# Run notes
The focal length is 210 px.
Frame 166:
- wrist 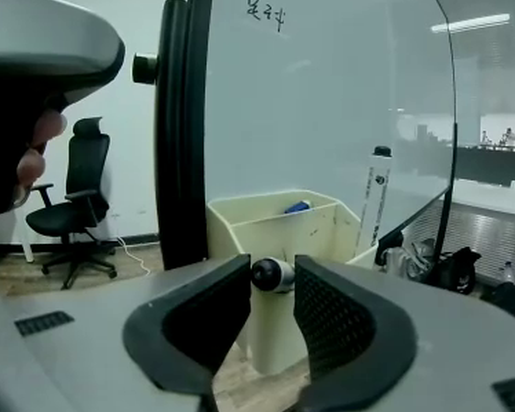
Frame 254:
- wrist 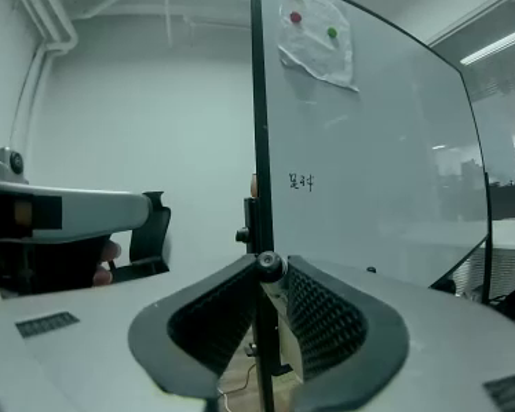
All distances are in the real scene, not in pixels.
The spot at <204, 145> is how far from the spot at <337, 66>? 200.5 cm
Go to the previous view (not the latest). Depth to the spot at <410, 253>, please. 116.7 cm
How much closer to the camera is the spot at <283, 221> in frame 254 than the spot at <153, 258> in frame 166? 142.5 cm
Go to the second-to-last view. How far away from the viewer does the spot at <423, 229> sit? 159.8 cm
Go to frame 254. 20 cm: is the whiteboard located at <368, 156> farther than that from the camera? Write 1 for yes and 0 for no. 1
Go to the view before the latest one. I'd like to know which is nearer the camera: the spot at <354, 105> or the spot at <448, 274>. The spot at <354, 105>
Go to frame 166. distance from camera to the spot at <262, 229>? 17.0 cm
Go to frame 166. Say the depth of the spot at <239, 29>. 14.2 cm
